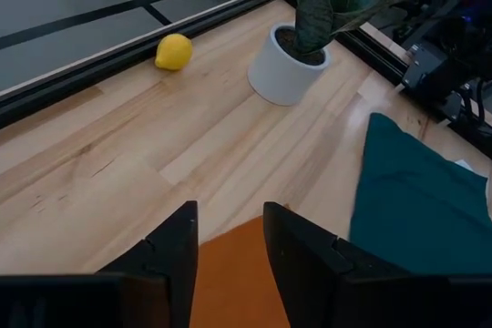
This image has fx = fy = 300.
The true width of the yellow toy lemon is 4.6cm.
The yellow toy lemon is at a depth of 38.3cm.
The camera is separated from the white pot by 40.5cm.
